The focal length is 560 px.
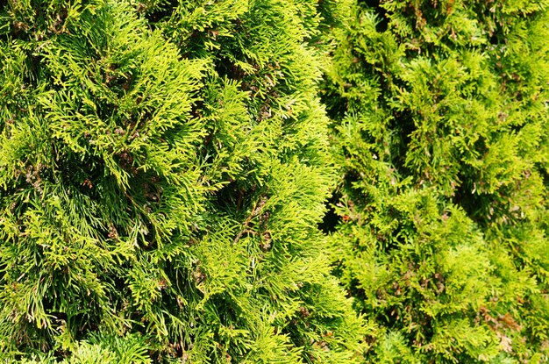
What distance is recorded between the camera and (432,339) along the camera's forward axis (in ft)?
12.4

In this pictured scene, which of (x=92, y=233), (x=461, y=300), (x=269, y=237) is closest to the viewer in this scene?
(x=92, y=233)

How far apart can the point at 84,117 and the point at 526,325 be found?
3.80m

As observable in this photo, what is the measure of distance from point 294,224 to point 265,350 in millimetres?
606

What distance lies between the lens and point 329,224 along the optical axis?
4.14m

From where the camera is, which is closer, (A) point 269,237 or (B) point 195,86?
(B) point 195,86

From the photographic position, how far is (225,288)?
247cm

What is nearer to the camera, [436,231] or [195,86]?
[195,86]

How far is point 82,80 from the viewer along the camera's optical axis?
2.15 meters

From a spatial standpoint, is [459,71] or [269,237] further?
[459,71]

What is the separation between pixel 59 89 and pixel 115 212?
0.55 m

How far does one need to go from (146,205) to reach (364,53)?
84.9 inches

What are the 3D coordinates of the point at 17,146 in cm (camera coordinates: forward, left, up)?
(215, 99, 13)

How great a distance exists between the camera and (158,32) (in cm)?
231

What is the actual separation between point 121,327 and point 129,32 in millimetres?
1217

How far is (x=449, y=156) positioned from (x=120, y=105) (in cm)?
248

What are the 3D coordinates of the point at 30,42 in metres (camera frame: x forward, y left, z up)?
(2.18, 0.95, 0.54)

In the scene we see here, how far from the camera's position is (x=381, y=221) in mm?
3826

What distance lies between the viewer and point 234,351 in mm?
2682

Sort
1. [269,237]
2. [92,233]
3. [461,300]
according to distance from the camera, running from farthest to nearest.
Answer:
[461,300] → [269,237] → [92,233]

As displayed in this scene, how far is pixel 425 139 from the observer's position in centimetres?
383

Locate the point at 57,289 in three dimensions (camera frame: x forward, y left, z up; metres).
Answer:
(2.32, 0.89, -0.44)

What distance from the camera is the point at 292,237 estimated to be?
9.20 feet
